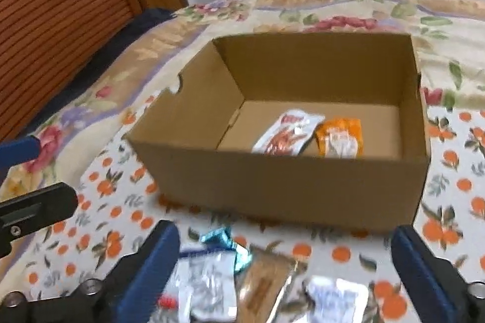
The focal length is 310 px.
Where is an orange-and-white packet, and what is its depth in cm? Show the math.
Position in the image: (338, 137)
Edges: (316, 137), (362, 137)
Size in pixels = 362 - 316 = 46 px
Actual size ≈ 6.3 cm
Distance = focal length * actual size / size in pixels = 310 * 6.3 / 46 = 42.5 cm
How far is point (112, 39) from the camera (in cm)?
79.7
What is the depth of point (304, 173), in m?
0.26
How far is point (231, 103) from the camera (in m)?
0.50
